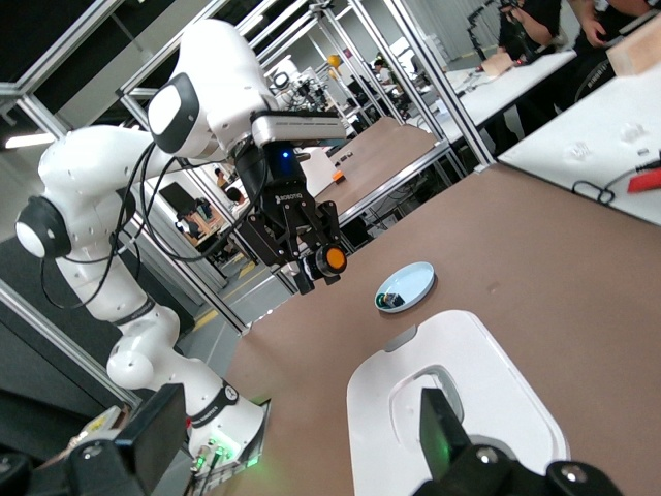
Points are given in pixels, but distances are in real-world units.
Prompt: need distance the point at x=442, y=230 to the point at x=440, y=219
Response: 9.0 centimetres

Prompt: The point at x=585, y=231 and the point at x=442, y=230: how much farther off is the second one?
Response: 41.0 centimetres

Prompt: depth from camera for the point at x=440, y=219
Response: 130.2 centimetres

Prompt: Which has the lower depth value, the point at x=265, y=189 or the point at x=498, y=404?
Response: the point at x=265, y=189

Prompt: If you measured from the camera, would the point at x=578, y=468 or the point at x=380, y=175 be closer?
Response: the point at x=578, y=468

